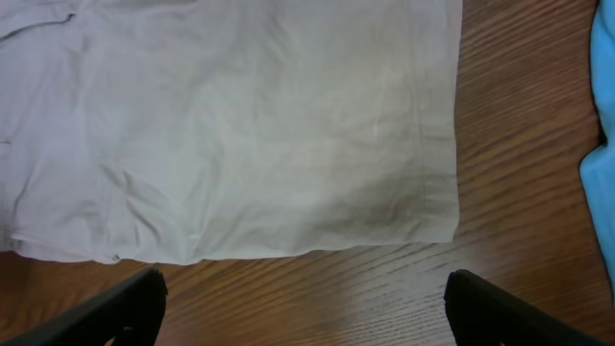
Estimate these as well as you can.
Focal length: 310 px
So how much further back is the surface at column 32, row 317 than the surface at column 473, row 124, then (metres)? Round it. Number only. 0.15
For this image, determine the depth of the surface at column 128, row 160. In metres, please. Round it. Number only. 0.32
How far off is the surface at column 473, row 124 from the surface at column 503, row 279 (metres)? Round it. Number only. 0.13
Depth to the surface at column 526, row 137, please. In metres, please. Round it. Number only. 0.23
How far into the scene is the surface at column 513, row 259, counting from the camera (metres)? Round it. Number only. 0.25
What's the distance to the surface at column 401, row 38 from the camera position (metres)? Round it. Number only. 0.24
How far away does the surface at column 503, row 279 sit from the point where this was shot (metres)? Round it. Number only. 0.25
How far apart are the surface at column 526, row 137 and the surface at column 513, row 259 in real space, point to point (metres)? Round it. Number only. 0.10
